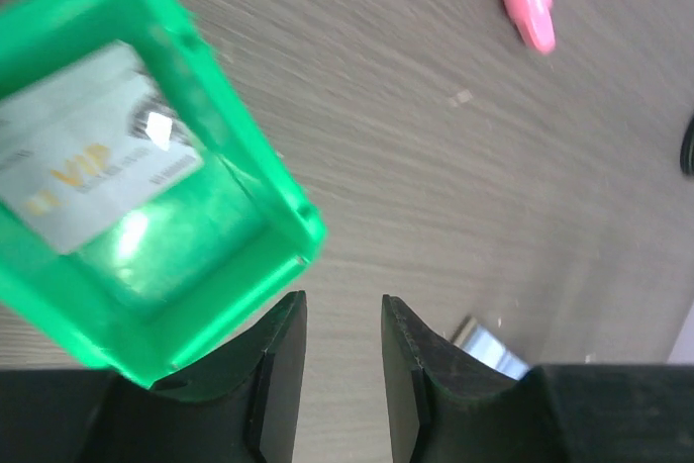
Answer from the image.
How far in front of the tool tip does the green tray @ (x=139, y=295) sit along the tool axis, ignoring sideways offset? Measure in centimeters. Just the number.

6.2

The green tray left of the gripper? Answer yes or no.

Yes

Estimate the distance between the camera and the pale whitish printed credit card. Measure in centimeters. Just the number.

20.7

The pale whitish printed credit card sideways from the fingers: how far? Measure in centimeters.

left by 12.7

